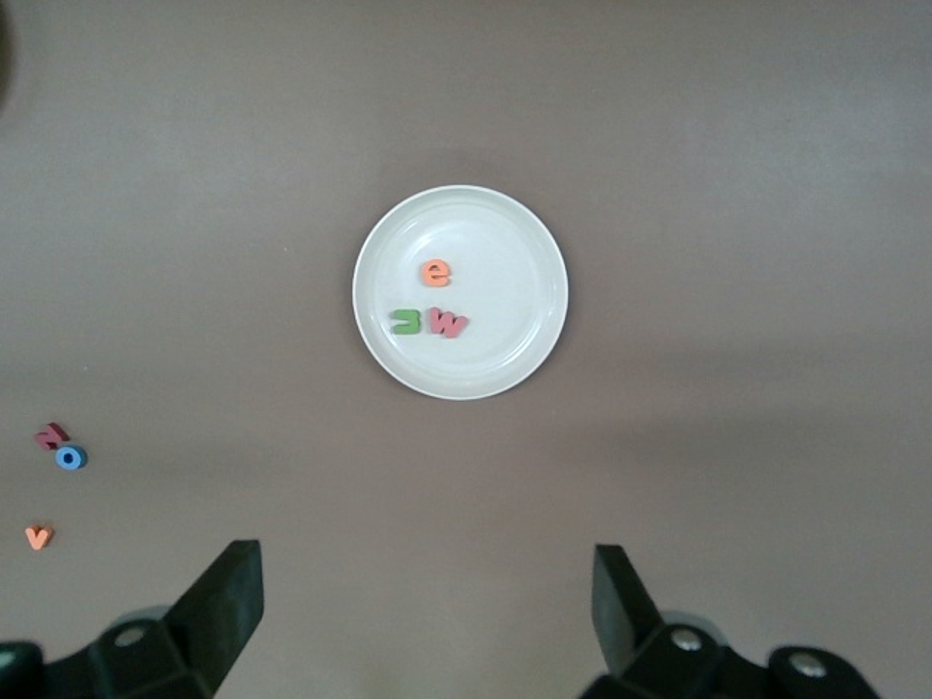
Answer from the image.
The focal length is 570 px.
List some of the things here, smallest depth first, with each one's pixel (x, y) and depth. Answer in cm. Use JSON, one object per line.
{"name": "white plate", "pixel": [475, 252], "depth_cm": 53.2}
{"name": "pink letter w", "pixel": [447, 324], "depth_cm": 54.2}

